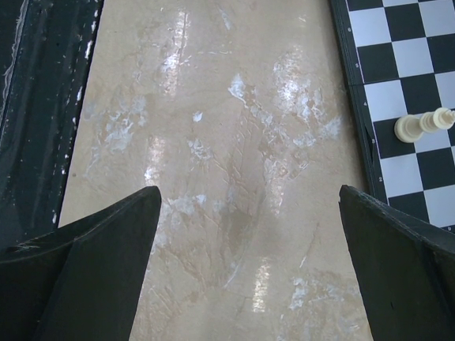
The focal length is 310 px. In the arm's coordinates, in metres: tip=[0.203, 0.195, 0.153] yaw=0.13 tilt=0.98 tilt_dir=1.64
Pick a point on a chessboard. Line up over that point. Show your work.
Chessboard: pixel (416, 23)
Going straight down, the gripper lands at: (236, 190)
Error right in the image ≈ 0.171 m
Error up in the image ≈ 0.161 m
Image right, in the arm's axes = (cos(yaw), sin(yaw)) = (cos(0.13), sin(0.13)) = (0.992, 0.130)
Image up, in the arm's axes = (-sin(yaw), cos(yaw)) = (-0.130, 0.992)
Move = error right × image right + error up × image up = 0.171 × (0.992, 0.130) + 0.161 × (-0.130, 0.992) = (0.149, 0.182) m
Target = tip + move = (0.203, 0.195) + (0.149, 0.182) = (0.352, 0.377) m
Distance to move = √(0.149² + 0.182²) = 0.235 m
Lined up already (within 0.02 m)? 0.235 ≥ 0.02, so no
